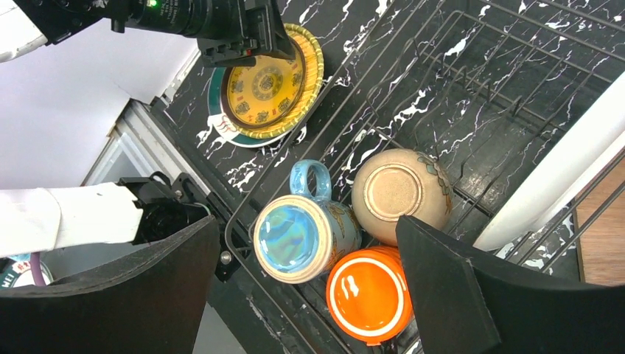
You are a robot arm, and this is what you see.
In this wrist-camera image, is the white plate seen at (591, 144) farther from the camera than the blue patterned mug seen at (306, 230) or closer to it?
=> Closer.
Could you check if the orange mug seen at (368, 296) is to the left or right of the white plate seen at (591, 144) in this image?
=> Left.
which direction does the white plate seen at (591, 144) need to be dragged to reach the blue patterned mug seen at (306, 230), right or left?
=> Left.
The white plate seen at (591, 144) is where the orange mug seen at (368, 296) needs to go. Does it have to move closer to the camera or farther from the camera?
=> Closer.
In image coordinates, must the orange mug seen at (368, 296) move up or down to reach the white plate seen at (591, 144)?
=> Up.
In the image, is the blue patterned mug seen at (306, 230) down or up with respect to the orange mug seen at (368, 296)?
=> Up.
